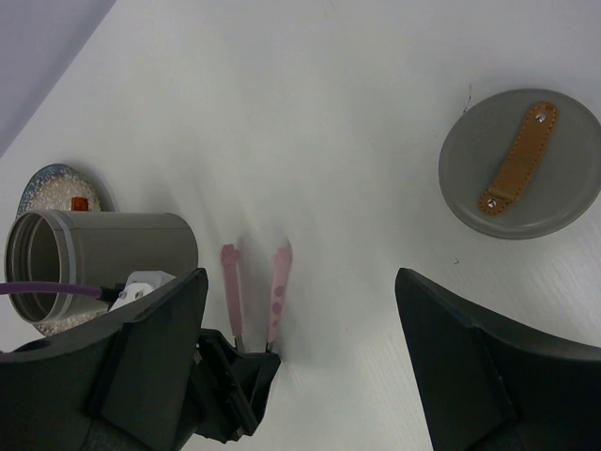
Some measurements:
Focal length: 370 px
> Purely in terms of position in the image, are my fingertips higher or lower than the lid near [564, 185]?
lower
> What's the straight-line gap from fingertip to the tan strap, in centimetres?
18.7 cm
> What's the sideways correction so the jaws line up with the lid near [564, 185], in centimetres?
right by 17.9 cm
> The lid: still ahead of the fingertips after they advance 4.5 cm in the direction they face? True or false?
true
